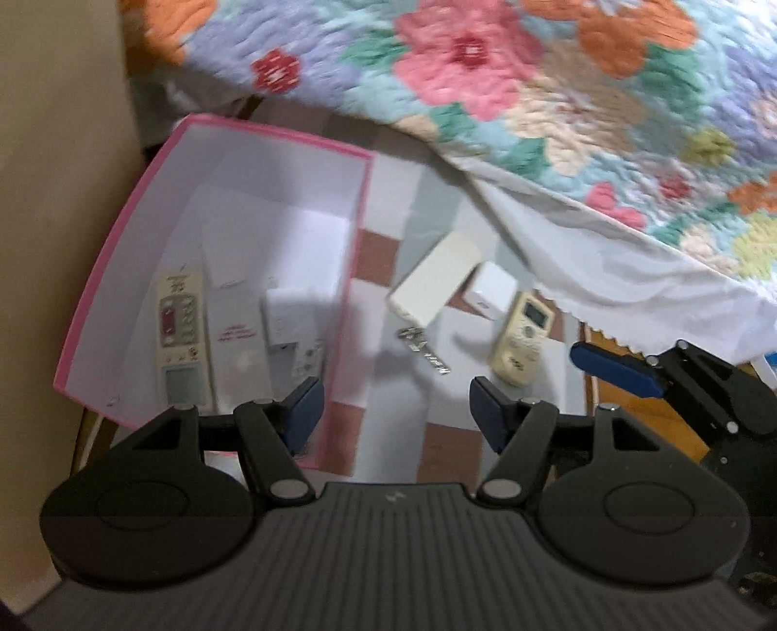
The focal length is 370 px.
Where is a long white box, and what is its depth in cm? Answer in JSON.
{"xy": [435, 281], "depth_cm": 40.5}
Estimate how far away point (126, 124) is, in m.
0.21
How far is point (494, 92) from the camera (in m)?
0.33
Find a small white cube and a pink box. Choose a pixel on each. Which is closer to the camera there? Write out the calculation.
Small white cube: pixel (491, 288), depth ~ 41.0 cm
Pink box: pixel (335, 310), depth ~ 36.4 cm
Comparison: 36.4 < 41.0
Closer to the camera: pink box
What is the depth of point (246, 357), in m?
0.31
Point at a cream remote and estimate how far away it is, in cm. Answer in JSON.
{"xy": [182, 334], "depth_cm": 29.5}
